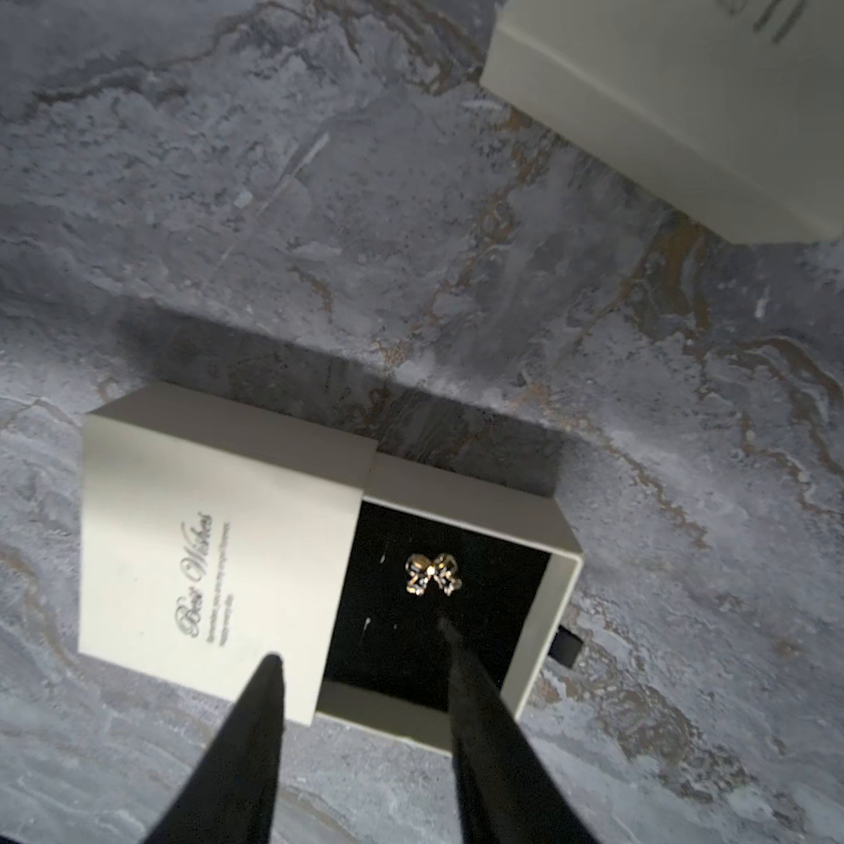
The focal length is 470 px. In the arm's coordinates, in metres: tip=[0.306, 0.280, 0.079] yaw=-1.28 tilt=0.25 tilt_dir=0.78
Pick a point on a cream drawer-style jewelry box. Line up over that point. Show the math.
Cream drawer-style jewelry box: at (200, 525)
Where the gripper would land: (394, 551)
Offset right in the image: about -0.053 m
Offset up in the image: about 0.012 m
Image right, in the arm's axes = (cos(yaw), sin(yaw)) = (cos(-1.28), sin(-1.28)) = (0.287, -0.958)
Image up, in the arm's axes = (-sin(yaw), cos(yaw)) = (0.958, 0.287)
Move = offset right * image right + offset up * image up = -0.053 * (0.287, -0.958) + 0.012 * (0.958, 0.287) = (-0.004, 0.054) m
Goal = tip + move = (0.306, 0.280) + (-0.004, 0.054) = (0.302, 0.334) m
Length of the move = sqrt((-0.004)^2 + 0.054^2) = 0.054 m
Already lined up (within 0.02 m)? 0.054 >= 0.02, so no
